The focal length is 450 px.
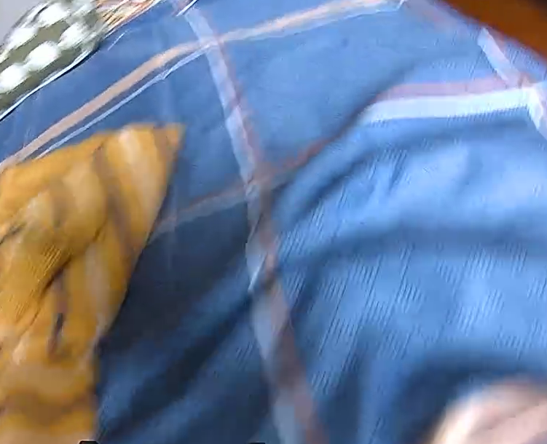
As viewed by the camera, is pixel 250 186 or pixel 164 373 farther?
pixel 250 186

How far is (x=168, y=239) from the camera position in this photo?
239 millimetres

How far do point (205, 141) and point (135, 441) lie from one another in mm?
202

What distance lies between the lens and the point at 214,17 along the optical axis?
449 millimetres

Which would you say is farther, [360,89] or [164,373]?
[360,89]

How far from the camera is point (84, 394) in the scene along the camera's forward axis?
0.183 m

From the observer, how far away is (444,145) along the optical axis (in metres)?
0.215

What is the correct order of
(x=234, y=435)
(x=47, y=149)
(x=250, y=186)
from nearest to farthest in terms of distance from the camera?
1. (x=234, y=435)
2. (x=250, y=186)
3. (x=47, y=149)

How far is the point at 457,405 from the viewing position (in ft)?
0.453

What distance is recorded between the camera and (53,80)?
0.530 m

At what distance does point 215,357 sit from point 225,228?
0.075 m

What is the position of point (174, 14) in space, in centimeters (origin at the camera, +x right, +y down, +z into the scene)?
(-10.4, -26.1, 50.2)

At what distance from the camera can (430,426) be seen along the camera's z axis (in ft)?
0.447

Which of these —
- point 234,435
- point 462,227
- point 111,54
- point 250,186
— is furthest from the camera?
point 111,54

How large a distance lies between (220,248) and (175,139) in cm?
12.3

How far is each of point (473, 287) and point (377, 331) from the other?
0.045 metres

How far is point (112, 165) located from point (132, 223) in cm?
5.5

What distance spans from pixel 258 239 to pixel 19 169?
0.266 m

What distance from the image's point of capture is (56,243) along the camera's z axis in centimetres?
23.7

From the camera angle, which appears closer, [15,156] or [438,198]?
[438,198]

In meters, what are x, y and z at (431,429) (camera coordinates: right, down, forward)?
(0.057, 0.066, 0.135)

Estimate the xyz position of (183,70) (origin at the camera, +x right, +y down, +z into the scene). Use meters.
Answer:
(-0.073, -0.139, 0.383)

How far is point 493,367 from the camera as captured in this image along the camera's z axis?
0.145m
